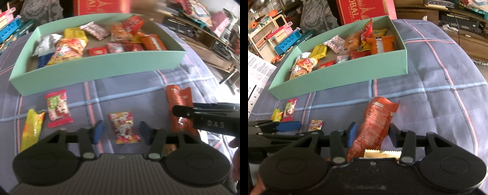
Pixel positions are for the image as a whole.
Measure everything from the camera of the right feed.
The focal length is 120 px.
- depth to the orange packet located at (376, 121): 14.3 cm
- distance from camera to the surface at (415, 52): 24.4 cm
- the surface at (379, 95)/the surface at (455, 125) closer to camera: the surface at (455, 125)
